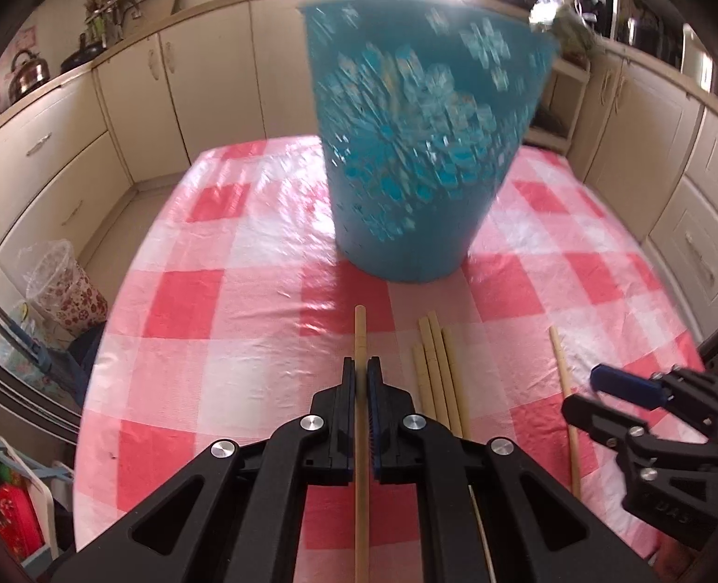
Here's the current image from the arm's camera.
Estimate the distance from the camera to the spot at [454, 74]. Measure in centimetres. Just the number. 7.5
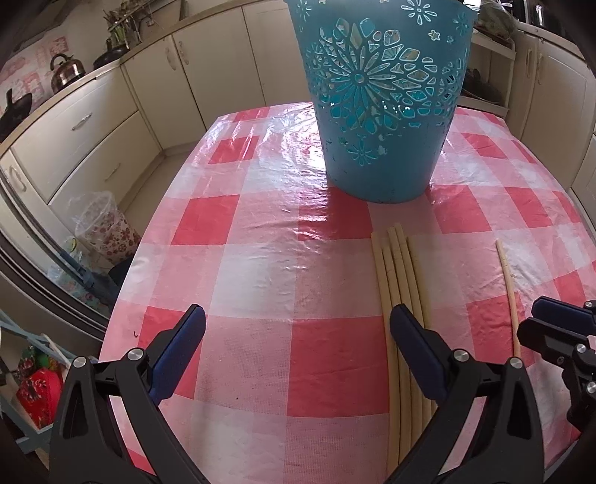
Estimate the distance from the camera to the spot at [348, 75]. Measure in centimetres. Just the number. 10.1
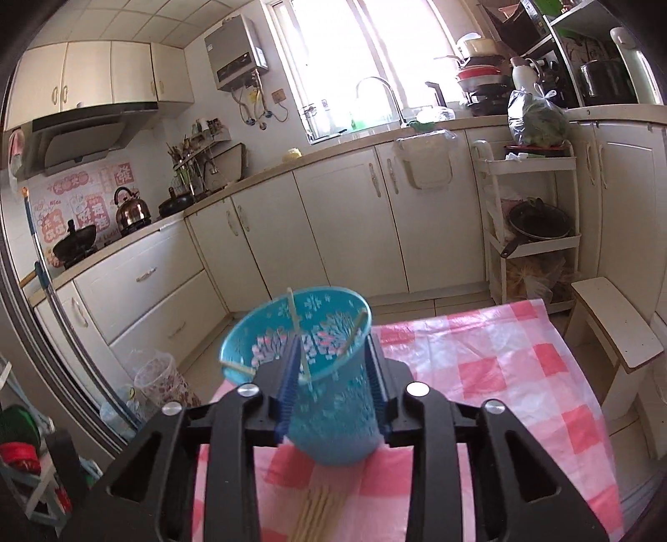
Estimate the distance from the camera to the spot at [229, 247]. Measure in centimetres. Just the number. 133.5
